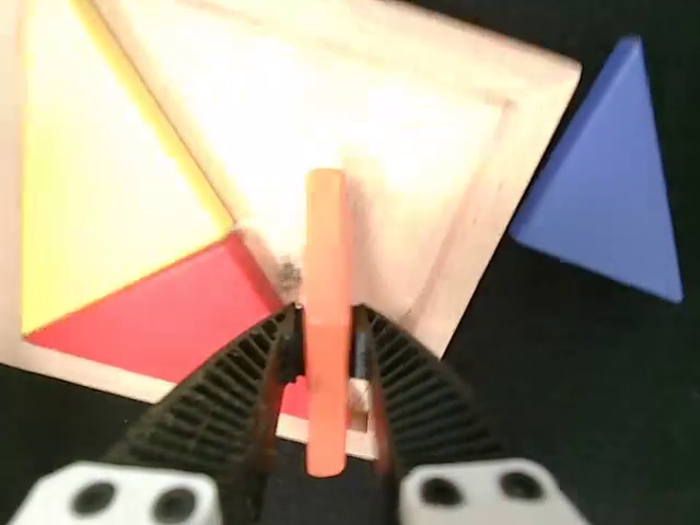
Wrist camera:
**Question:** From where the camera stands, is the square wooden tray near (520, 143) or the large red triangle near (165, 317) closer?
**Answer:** It's the square wooden tray.

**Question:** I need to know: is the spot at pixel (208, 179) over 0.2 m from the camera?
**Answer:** no

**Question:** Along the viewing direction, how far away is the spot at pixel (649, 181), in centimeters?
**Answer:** Maybe 11.1 cm.

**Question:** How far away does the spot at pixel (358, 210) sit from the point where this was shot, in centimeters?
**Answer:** Depth: 12.7 cm.

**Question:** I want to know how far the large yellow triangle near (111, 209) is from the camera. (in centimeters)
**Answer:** About 12.8 cm.

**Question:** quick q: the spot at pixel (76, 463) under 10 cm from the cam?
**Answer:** no

